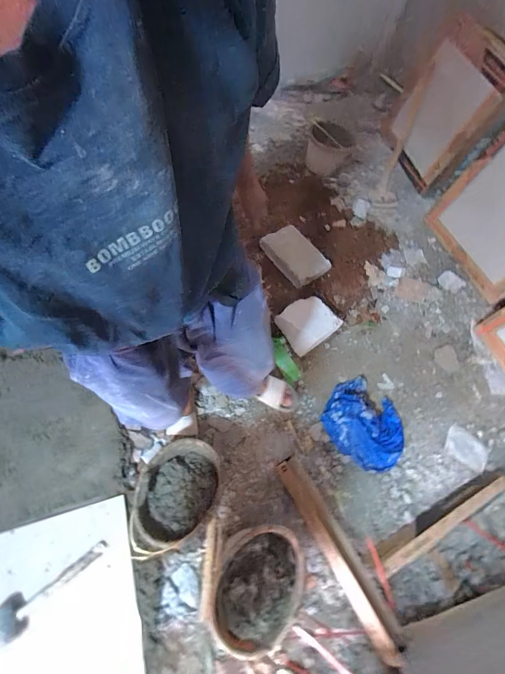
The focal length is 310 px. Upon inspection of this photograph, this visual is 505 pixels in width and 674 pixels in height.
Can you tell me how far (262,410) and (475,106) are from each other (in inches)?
71.61

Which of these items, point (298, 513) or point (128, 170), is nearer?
point (128, 170)

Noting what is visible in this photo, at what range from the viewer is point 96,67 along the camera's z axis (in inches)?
6.18

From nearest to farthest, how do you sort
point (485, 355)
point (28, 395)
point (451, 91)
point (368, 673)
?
point (368, 673)
point (28, 395)
point (485, 355)
point (451, 91)

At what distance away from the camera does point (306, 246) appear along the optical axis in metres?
1.540

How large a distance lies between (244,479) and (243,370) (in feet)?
1.919

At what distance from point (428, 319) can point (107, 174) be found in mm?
1621

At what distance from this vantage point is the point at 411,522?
1.109 metres

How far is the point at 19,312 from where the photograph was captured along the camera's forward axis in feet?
0.709

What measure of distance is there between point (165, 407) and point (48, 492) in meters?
0.642

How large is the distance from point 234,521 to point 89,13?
47.74 inches

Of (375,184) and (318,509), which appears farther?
(375,184)

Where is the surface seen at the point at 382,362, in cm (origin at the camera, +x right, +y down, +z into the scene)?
(57.7, 11.4, 137.9)

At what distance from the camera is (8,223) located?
180mm

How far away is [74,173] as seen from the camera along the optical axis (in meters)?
0.182

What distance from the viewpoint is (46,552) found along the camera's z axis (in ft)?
3.156

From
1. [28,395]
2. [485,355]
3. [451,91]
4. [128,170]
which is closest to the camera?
[128,170]

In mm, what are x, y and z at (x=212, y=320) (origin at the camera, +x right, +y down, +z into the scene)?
(-77, -32, 609)

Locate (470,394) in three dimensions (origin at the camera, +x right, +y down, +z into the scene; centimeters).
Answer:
(94.3, 24.8, 134.8)

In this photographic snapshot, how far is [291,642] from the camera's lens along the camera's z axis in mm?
907

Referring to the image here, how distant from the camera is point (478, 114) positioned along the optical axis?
153.9 cm

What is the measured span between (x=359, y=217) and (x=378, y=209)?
0.131 metres
